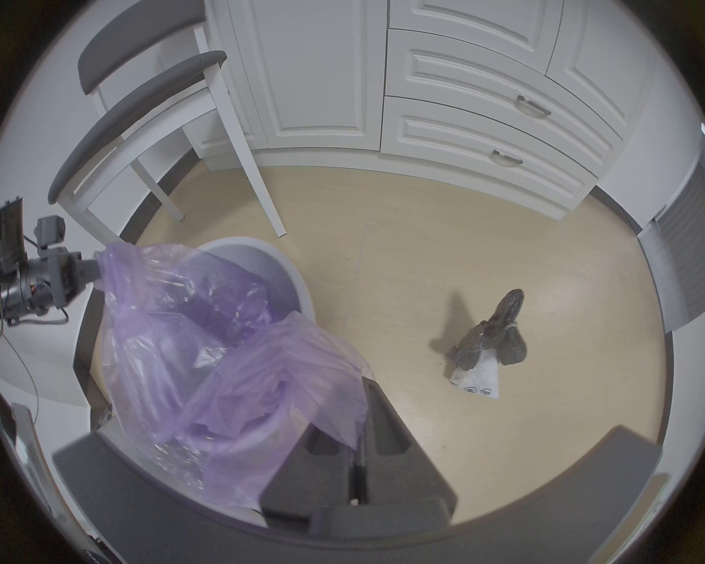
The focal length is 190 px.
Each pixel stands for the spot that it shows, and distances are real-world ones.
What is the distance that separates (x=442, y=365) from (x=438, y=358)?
17 mm

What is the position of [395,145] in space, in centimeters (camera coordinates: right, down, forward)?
(13.3, -42.2, 50.2)

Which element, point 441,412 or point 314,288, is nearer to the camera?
point 441,412

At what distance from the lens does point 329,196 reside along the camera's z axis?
0.565 metres

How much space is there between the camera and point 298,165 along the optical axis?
0.646 m

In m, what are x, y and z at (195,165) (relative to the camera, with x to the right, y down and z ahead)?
(-0.864, -0.649, 0.753)

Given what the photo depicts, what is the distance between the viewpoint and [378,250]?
1.552 feet

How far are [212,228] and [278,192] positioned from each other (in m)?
0.253

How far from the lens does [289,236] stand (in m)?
0.502

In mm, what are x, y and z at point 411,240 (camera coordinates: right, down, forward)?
(158, -112, 484)

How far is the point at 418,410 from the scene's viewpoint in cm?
31.9

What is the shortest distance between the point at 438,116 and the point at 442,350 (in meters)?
0.592

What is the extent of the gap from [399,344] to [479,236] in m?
0.398

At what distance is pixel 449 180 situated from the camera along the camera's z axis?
1.872ft

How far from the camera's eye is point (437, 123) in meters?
0.403

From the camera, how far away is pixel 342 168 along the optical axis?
627mm

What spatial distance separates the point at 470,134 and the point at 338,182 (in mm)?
434

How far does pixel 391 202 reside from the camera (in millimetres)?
546

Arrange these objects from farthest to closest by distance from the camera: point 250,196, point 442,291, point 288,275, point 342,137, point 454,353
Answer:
1. point 250,196
2. point 342,137
3. point 442,291
4. point 454,353
5. point 288,275

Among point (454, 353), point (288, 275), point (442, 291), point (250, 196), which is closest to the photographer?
point (288, 275)

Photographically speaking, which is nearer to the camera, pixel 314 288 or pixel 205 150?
pixel 314 288

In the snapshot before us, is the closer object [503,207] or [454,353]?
[454,353]

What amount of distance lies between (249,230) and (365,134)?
0.457 metres
